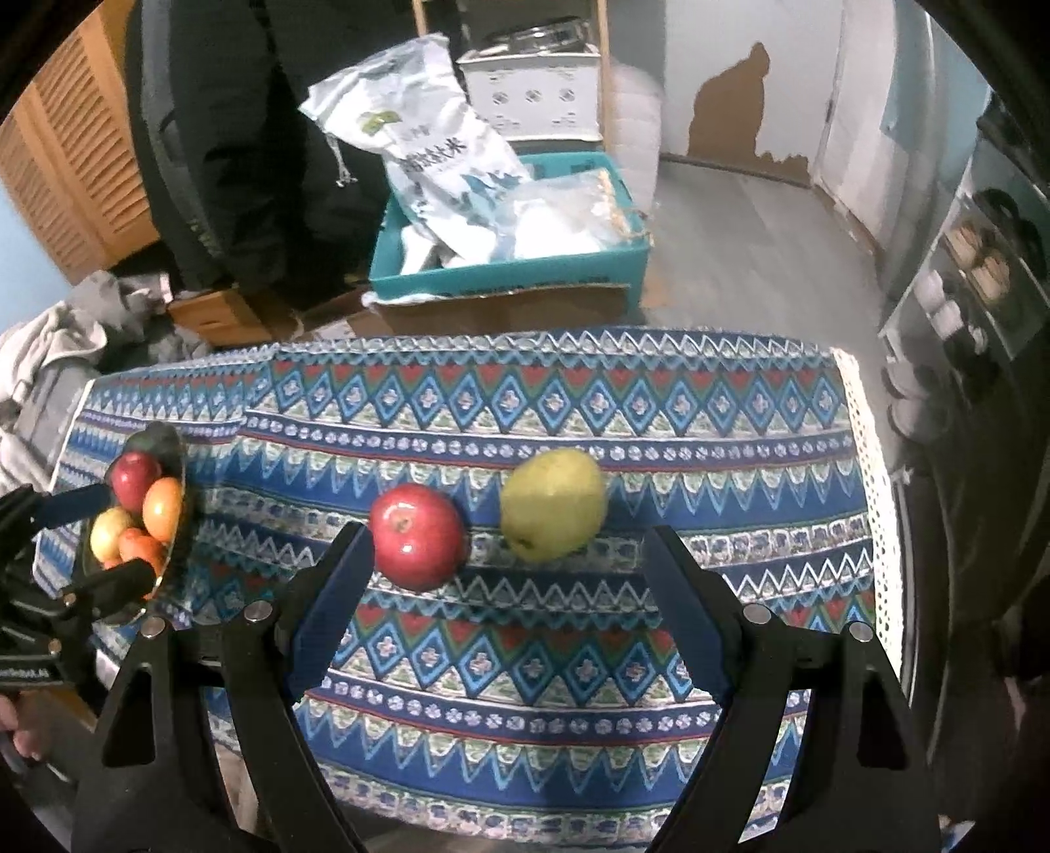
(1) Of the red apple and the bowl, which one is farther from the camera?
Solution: the bowl
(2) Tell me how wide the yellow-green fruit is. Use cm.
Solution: approx. 7.0 cm
